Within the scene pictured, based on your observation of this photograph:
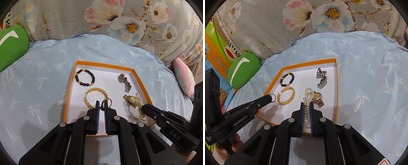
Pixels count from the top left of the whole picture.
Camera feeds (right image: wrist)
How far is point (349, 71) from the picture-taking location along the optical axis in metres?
0.199

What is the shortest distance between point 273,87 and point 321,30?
368mm

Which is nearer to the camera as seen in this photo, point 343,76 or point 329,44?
point 343,76

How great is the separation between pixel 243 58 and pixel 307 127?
0.709 m

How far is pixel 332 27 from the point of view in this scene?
12.25 inches

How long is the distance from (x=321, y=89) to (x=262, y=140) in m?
0.173

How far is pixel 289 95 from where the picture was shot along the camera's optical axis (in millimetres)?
219

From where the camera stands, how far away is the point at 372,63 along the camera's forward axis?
177 millimetres

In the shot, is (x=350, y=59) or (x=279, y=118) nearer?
(x=279, y=118)

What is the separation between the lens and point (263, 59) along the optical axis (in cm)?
55.4

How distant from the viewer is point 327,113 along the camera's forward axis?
0.148 m

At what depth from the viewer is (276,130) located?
0.063 meters

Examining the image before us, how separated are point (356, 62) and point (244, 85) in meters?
0.681

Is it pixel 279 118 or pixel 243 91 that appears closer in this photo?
pixel 279 118

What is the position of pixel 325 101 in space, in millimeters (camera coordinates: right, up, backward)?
(40, -35, -169)

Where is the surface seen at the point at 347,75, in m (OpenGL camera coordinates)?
(0.111, 0.027, -0.192)

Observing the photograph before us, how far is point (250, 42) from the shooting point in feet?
1.336
